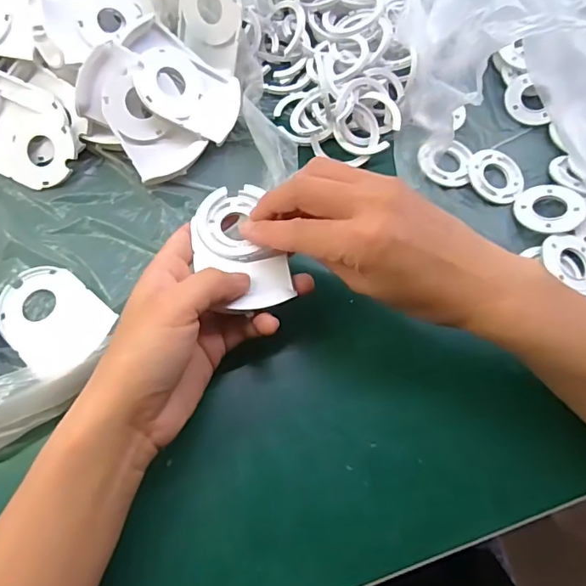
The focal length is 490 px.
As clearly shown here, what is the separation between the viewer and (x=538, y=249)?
364 millimetres

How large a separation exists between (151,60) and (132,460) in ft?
0.868

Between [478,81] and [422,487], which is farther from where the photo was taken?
[478,81]

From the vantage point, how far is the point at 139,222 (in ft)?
1.144

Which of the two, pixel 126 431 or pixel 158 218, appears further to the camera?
pixel 158 218

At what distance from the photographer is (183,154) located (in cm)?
35.7

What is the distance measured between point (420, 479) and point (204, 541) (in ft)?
0.422

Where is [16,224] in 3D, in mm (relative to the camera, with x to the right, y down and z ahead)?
(-200, -49, 337)

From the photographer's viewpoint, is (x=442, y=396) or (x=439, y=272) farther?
(x=442, y=396)

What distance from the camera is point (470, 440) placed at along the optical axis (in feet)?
1.140

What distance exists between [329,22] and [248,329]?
0.281 m

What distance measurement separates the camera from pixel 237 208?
313mm

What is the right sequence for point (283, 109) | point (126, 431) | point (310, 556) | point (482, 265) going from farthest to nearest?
point (283, 109) → point (310, 556) → point (482, 265) → point (126, 431)

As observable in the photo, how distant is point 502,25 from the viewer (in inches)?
13.19

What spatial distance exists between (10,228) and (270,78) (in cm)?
23.7

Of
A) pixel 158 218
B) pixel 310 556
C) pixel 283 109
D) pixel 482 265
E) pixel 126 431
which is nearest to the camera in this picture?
pixel 126 431

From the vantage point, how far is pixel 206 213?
0.990 ft

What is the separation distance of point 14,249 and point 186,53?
0.191 meters

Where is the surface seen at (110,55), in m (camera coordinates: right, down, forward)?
(-0.129, -0.168, 0.322)

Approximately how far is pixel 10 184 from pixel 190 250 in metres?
0.171

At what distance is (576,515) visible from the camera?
1.023 meters

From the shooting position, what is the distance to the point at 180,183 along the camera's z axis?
0.362m

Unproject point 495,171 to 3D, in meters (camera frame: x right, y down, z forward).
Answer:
(0.156, -0.097, 0.394)
